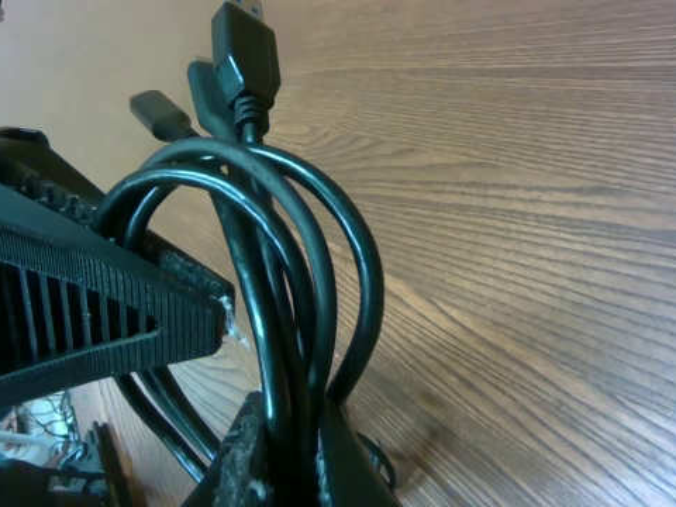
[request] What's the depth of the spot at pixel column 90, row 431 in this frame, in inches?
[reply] Approximately 23.2in
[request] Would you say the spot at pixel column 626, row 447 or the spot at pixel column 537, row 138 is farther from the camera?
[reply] The spot at pixel column 537, row 138
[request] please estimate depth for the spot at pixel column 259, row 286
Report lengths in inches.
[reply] Approximately 3.6in
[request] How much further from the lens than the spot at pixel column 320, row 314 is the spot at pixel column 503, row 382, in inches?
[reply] Approximately 8.3in
